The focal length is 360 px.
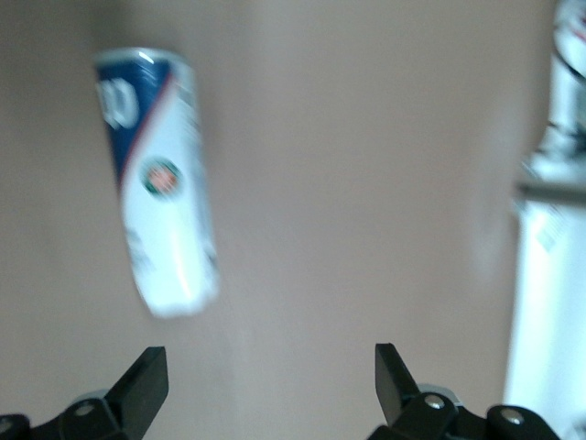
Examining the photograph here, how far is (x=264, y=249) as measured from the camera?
0.393 metres

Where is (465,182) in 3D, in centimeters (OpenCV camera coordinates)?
(22.2, -5.0, 45.9)

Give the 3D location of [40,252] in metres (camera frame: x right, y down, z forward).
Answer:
(-0.238, 0.029, 0.328)

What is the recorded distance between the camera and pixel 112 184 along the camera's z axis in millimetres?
335

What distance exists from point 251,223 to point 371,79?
206mm

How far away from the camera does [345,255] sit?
42.5 cm

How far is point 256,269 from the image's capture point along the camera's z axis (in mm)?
395

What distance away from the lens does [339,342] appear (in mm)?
444

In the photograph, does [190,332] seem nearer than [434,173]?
Yes

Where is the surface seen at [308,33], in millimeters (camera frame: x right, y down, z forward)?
(13, -191, 358)

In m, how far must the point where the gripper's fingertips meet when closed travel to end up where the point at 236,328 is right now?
0.250

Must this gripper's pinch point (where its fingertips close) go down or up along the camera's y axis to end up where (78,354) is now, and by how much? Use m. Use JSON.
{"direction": "down", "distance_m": 0.074}

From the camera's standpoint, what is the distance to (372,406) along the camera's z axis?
0.478 metres

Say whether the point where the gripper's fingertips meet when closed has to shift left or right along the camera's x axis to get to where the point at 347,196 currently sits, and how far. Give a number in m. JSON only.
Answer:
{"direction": "right", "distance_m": 0.071}

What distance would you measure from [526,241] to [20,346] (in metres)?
0.619

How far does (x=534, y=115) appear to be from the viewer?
0.468 meters

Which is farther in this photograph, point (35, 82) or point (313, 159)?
point (313, 159)

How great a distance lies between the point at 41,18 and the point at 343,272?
0.379 m

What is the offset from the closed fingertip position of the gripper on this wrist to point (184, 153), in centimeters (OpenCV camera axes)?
(-7.8, -11.4, 12.1)

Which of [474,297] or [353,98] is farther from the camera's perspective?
[474,297]

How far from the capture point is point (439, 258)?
46.8 centimetres

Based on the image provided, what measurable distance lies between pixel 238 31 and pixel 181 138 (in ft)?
0.443

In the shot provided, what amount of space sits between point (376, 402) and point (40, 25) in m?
0.554

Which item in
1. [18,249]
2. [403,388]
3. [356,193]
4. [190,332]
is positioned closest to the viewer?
[403,388]

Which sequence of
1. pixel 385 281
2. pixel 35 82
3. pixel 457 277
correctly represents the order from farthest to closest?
1. pixel 457 277
2. pixel 385 281
3. pixel 35 82

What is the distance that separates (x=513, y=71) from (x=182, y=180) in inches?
16.92

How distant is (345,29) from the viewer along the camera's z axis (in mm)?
369
